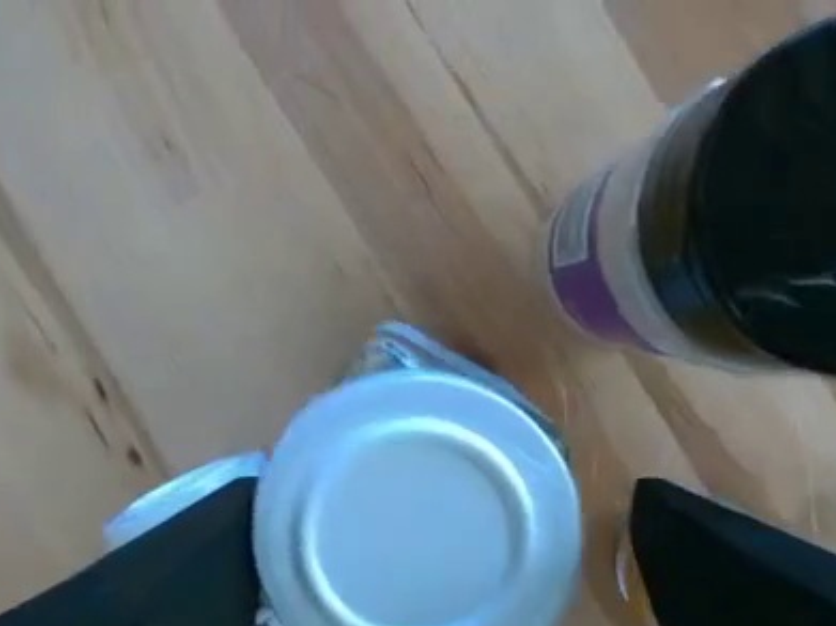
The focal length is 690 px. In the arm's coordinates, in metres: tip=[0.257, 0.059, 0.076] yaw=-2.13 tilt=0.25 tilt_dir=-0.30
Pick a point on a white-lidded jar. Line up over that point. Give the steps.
White-lidded jar: pixel (420, 533)
Going straight down, the gripper lands at: (456, 507)
Gap right in the picture: about -0.005 m
Gap up in the picture: about 0.002 m
Picture right, in the arm's axes = (cos(yaw), sin(yaw)) = (cos(-2.13), sin(-2.13)) = (-0.531, -0.848)
Picture up, in the arm's axes = (-sin(yaw), cos(yaw)) = (0.848, -0.531)
Move = gap right * picture right + gap up * picture up = -0.005 * (-0.531, -0.848) + 0.002 * (0.848, -0.531) = (0.004, 0.003) m
Target = tip + move = (0.257, 0.059) + (0.004, 0.003) = (0.261, 0.062) m
Distance to move = sqrt(0.004^2 + 0.003^2) = 0.005 m
Lined up to begin with (within 0.02 m)? 0.005 < 0.02, so yes
